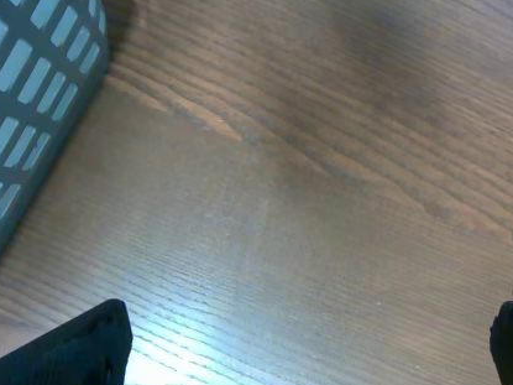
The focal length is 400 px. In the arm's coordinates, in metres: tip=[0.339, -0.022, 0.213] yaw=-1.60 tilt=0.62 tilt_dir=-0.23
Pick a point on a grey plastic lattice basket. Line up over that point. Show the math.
Grey plastic lattice basket: at (10, 42)
Going straight down, the gripper lands at: (264, 267)
Error right in the image ≈ -0.133 m
Error up in the image ≈ 0.114 m
Image right, in the arm's axes = (cos(yaw), sin(yaw)) = (cos(-1.60), sin(-1.60)) = (-0.029, -1.000)
Image up, in the arm's axes = (-sin(yaw), cos(yaw)) = (1.000, -0.029)
Move = error right · image right + error up · image up = -0.133 · (-0.029, -1.000) + 0.114 · (1.000, -0.029) = (0.118, 0.130) m
Target = tip + move = (0.339, -0.022) + (0.118, 0.130) = (0.457, 0.108) m
Length of the move = √(0.118² + 0.130²) = 0.176 m
Lined up to begin with (within 0.02 m)? 0.176 ≥ 0.02, so no
